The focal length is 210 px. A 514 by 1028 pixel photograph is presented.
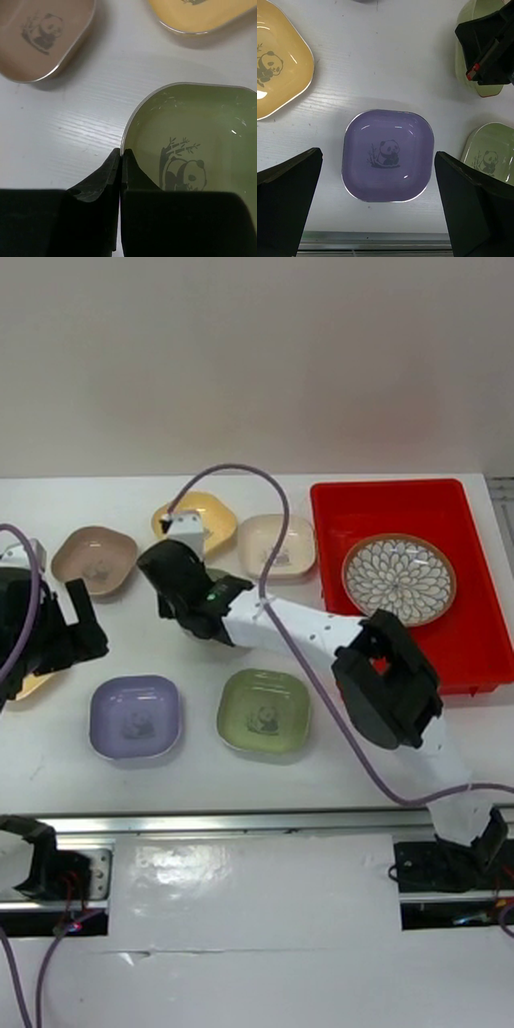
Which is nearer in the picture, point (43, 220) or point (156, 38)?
point (43, 220)

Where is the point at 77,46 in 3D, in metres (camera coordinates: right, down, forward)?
(-0.059, -0.096, 0.245)

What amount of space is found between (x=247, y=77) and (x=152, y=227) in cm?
23.4

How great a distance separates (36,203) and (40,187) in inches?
9.52

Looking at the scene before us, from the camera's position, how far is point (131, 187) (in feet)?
0.264

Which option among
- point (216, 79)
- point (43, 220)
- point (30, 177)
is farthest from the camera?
point (30, 177)

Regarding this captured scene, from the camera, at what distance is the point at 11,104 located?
0.264 meters

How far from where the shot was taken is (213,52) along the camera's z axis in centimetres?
22.6

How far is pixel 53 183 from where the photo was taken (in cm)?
24.6

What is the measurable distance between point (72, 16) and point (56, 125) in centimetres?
13.5

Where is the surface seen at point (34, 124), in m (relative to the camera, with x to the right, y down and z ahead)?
(-0.114, -0.006, 0.256)

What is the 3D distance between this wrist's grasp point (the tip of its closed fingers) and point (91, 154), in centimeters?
10.0

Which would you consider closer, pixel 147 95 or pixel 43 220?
pixel 43 220

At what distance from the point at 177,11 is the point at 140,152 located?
6.78 inches

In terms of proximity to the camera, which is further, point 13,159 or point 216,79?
point 13,159

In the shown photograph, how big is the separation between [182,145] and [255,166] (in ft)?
0.213

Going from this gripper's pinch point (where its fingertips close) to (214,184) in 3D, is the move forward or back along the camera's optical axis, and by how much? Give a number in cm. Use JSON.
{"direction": "forward", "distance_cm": 2.1}

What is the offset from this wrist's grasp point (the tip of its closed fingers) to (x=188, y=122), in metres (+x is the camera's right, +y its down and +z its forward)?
(0.053, -0.023, 0.020)

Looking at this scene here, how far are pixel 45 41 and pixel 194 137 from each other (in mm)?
214

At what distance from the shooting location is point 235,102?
0.169 meters

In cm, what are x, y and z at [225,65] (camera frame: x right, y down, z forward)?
(10.4, -6.8, 22.3)

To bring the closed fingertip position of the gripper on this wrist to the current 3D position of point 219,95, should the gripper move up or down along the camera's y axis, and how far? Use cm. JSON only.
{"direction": "up", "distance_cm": 4.4}

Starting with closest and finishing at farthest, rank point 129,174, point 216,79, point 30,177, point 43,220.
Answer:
point 43,220 → point 129,174 → point 216,79 → point 30,177

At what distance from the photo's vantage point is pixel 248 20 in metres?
0.222

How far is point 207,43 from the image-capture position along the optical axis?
22.8 centimetres

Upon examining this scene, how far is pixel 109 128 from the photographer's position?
9.43 inches

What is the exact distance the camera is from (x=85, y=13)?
0.830 feet
